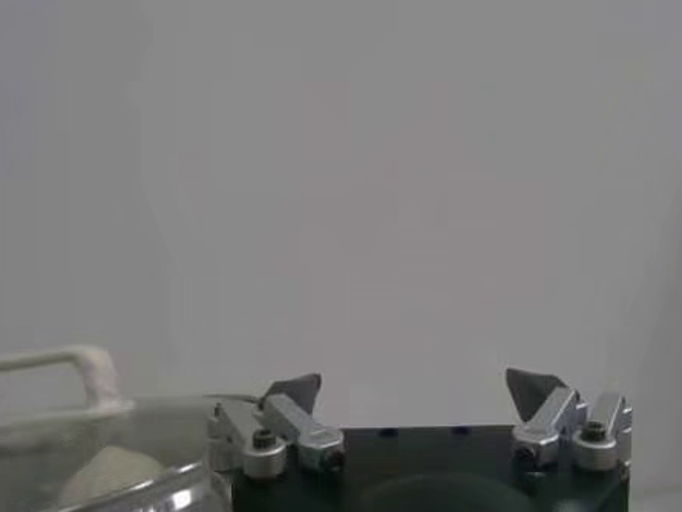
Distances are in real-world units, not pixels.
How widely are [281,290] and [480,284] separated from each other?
0.237 metres

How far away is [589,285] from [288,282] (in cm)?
36.1

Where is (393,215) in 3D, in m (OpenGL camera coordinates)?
(0.064, 0.048, -0.604)

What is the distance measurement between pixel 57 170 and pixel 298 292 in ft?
0.999

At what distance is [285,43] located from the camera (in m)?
0.621

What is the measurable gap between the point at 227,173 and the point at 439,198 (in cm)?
25.0

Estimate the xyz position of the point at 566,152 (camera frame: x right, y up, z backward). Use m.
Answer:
(0.275, 0.126, -0.591)

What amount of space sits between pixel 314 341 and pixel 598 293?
0.346m

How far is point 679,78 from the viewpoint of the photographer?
1.897 feet

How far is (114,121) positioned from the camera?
0.616 metres

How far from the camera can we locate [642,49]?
23.07 inches

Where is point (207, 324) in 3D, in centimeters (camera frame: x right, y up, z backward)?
(-15.1, -7.9, -59.8)

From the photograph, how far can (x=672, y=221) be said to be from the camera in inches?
22.47

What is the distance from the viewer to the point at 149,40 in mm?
625

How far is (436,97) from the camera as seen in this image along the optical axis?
61.1 cm

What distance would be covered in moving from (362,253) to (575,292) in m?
0.262

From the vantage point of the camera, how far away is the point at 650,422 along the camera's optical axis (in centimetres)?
55.6

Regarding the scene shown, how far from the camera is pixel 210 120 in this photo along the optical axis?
0.612m
